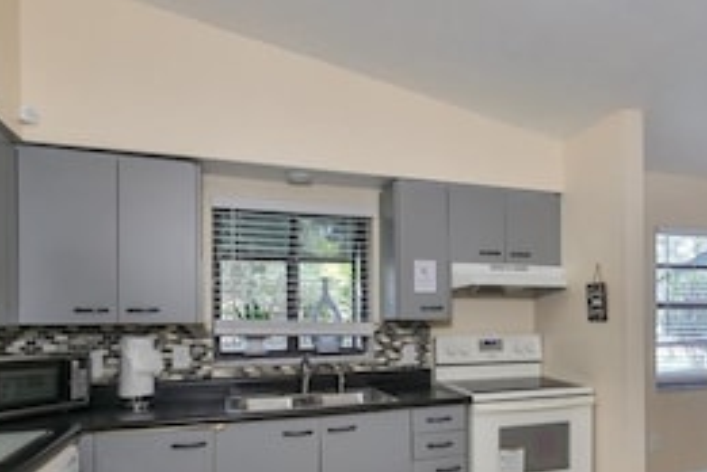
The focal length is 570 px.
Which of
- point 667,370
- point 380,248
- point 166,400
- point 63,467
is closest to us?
point 63,467

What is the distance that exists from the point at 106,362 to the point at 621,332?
2654 millimetres

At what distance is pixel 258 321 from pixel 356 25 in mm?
1580

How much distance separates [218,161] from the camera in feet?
10.0

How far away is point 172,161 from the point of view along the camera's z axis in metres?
2.97

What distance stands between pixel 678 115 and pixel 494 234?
4.02ft

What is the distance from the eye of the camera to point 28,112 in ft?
9.48

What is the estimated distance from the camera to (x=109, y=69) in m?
3.01

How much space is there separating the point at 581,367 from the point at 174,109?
2577 millimetres

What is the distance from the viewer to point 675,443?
3.91m

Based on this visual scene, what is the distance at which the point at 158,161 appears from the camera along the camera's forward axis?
296cm

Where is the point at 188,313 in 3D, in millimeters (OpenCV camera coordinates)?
(-742, 405, 2840)

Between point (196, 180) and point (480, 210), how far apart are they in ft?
5.02

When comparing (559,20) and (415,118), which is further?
(415,118)

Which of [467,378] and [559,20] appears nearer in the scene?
[559,20]

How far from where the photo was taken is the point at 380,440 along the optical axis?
2.67m

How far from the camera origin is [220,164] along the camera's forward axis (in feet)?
10.2

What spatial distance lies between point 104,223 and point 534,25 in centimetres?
212

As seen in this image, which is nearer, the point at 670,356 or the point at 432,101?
the point at 432,101

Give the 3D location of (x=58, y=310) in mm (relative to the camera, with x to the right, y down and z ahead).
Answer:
(-1261, 371, 2735)

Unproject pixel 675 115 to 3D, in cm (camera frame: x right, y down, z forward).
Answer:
(185, -66, 309)

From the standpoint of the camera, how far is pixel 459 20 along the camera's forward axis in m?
2.56

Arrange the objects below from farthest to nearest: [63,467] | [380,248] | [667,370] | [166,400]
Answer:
[667,370] → [380,248] → [166,400] → [63,467]
